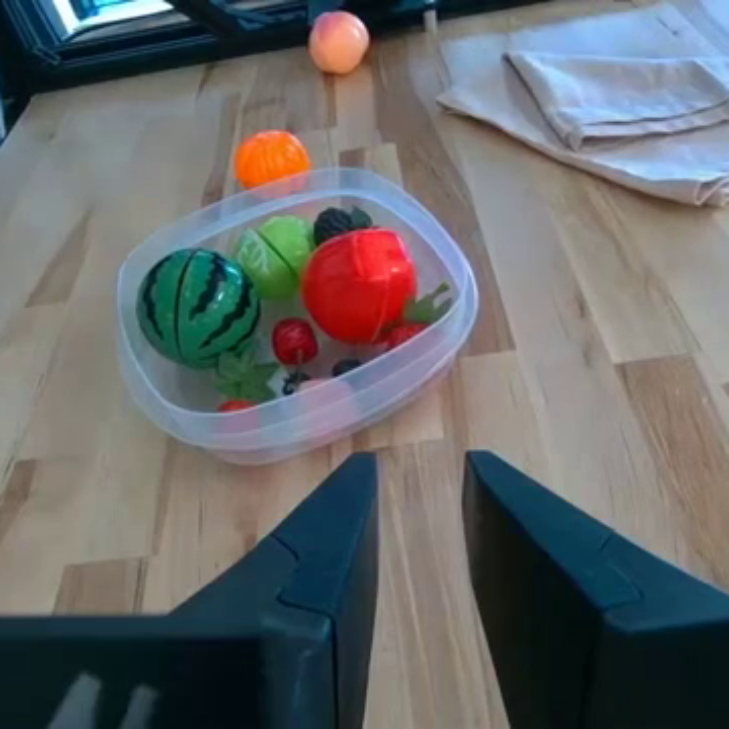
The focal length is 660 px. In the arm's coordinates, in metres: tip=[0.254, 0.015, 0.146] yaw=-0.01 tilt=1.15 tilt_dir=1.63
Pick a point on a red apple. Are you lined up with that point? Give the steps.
Red apple: pixel (357, 282)
Spot straight below the gripper: below the picture
Gap right in the picture ≈ -0.031 m
Gap up in the picture ≈ 0.179 m
Picture right, in the arm's axes = (cos(yaw), sin(yaw)) = (cos(-0.01), sin(-0.01)) = (1.000, -0.010)
Picture up, in the arm's axes = (-sin(yaw), cos(yaw)) = (0.010, 1.000)
Move = gap right × picture right + gap up × picture up = -0.031 × (1.000, -0.010) + 0.179 × (0.010, 1.000) = (-0.029, 0.179) m
Target = tip + move = (0.254, 0.015) + (-0.029, 0.179) = (0.225, 0.194) m
Length of the move = √((-0.029)² + 0.179²) = 0.181 m
Lined up (within 0.02 m)? 0.181 ≥ 0.02, so no
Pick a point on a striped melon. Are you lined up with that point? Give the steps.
Striped melon: pixel (199, 302)
Spot straight below the gripper: below the picture
Gap right in the picture ≈ -0.104 m
Gap up in the picture ≈ 0.172 m
Picture right, in the arm's axes = (cos(yaw), sin(yaw)) = (cos(-0.01), sin(-0.01)) = (1.000, -0.010)
Picture up, in the arm's axes = (-sin(yaw), cos(yaw)) = (0.010, 1.000)
Move = gap right × picture right + gap up × picture up = -0.104 × (1.000, -0.010) + 0.172 × (0.010, 1.000) = (-0.102, 0.173) m
Target = tip + move = (0.254, 0.015) + (-0.102, 0.173) = (0.152, 0.188) m
Length of the move = √((-0.102)² + 0.173²) = 0.201 m
Lined up (within 0.02 m)? 0.201 ≥ 0.02, so no
